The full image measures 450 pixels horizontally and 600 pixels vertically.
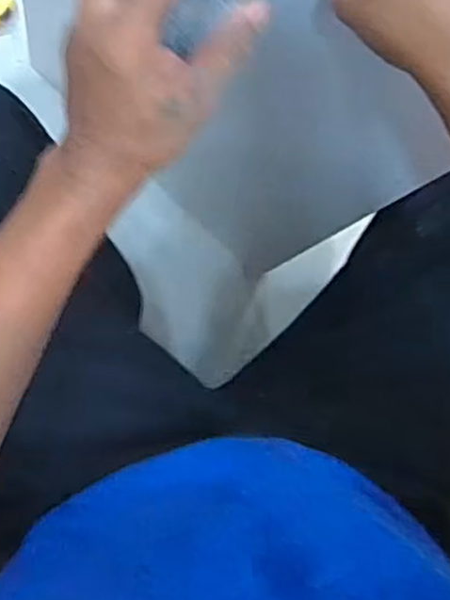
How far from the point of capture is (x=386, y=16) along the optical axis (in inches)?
12.16

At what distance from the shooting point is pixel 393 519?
1.358ft

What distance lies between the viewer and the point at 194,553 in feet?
1.248

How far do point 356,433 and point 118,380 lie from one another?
0.182 meters

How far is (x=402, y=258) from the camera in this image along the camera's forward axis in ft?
1.815

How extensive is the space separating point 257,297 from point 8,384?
1.865 ft

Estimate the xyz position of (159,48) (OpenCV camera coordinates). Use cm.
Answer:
(-3.4, -13.0, 33.8)

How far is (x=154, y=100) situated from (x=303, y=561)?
24.1 centimetres

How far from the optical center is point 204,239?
91.8cm

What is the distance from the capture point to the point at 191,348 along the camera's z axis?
92.6cm

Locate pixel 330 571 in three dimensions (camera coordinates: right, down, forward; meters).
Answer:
(0.046, 0.125, 0.367)

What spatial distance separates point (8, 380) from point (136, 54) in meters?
0.196

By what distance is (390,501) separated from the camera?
0.439 metres

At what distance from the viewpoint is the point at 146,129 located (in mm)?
352

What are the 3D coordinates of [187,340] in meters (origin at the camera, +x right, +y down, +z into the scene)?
(-0.054, 0.048, 0.927)

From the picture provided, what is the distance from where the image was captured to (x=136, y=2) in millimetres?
321
